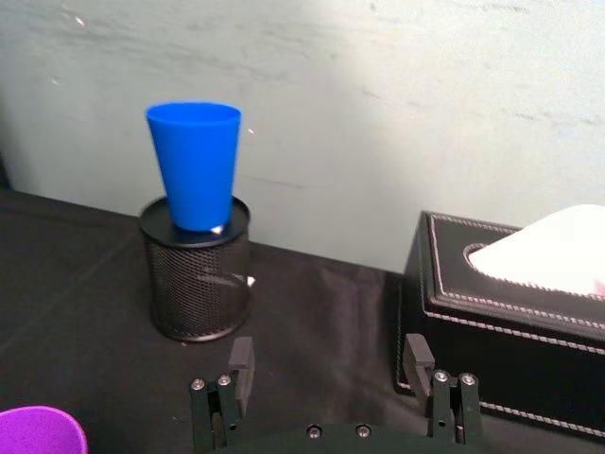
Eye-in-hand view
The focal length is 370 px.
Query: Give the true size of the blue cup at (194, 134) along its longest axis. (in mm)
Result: 95 mm.
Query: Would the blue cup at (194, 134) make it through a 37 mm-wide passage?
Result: No.
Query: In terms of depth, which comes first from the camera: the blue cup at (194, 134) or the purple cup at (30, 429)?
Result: The purple cup.
